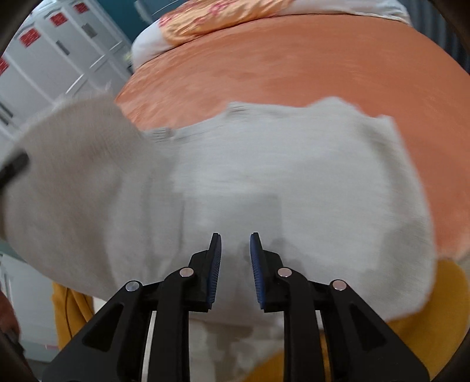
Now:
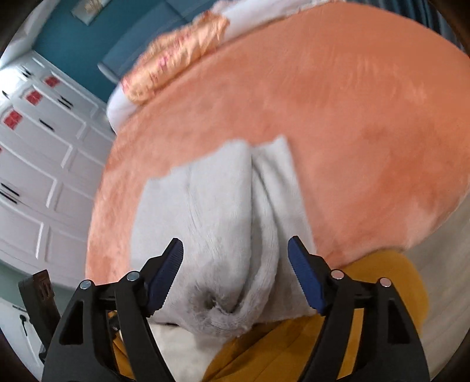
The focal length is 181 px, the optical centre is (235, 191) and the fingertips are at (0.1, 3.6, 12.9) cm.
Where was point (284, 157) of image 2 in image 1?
[397, 139]
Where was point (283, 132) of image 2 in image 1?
[387, 114]
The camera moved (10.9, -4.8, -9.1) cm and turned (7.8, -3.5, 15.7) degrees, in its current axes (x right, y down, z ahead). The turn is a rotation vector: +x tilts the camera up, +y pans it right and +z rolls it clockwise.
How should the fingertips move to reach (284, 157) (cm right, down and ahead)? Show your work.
In image 1: (397, 139)
Lens distortion: too large to triangulate
Depth by eye ≈ 22.5 cm
Right of the camera ≈ 6.3 cm
Down from the camera ≈ -4.4 cm
From the fingertips = (right, down, depth) - fingertips = (6.3, -4.4, 22.5) - (0.1, 3.6, 12.9) = (6.2, -8.0, 9.6) cm
Is that point where the fingertips would close? no
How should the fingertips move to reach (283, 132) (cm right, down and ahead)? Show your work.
In image 1: (387, 114)
Lens distortion: too large to triangulate
Depth by eye ≈ 27.1 cm
Right of the camera ≈ 7.5 cm
Down from the camera ≈ -9.2 cm
From the fingertips = (right, down, depth) - fingertips = (7.5, -9.2, 27.1) - (0.1, 3.6, 12.9) = (7.4, -12.8, 14.2) cm
Is that point where the fingertips would close? no
